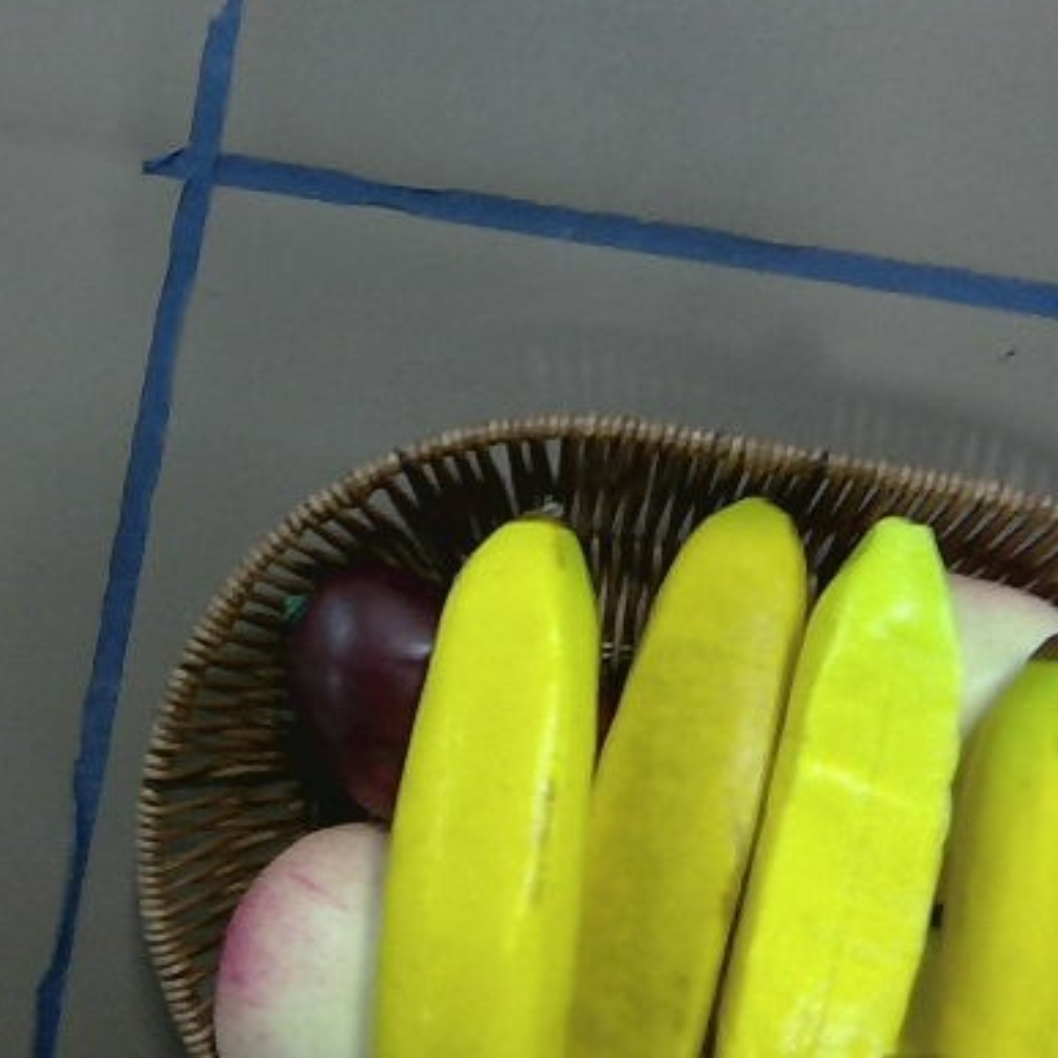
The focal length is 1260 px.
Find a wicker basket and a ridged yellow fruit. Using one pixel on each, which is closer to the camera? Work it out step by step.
Wicker basket: at (635, 482), depth ≈ 34.2 cm
Ridged yellow fruit: at (477, 960), depth ≈ 26.3 cm
Comparison: 26.3 < 34.2
Closer to the camera: ridged yellow fruit
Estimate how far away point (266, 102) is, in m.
0.383
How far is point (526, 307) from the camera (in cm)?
37.5
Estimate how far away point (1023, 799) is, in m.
0.256
